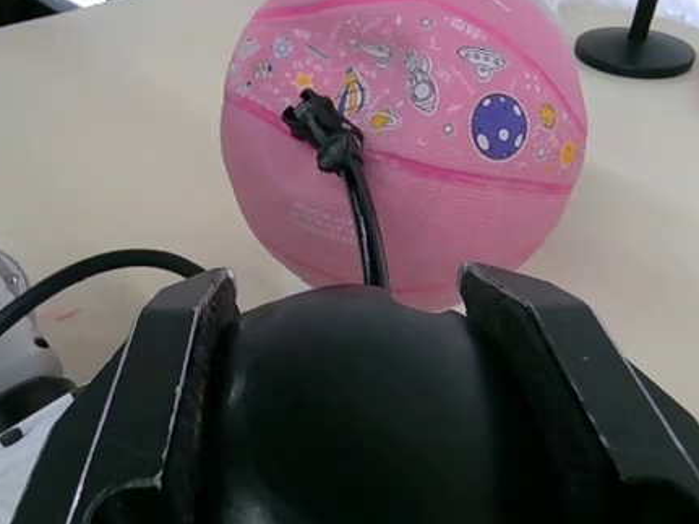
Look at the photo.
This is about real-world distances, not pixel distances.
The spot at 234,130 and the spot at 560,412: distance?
21.0 cm
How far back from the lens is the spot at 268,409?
6.8 cm
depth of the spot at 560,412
6.7 cm
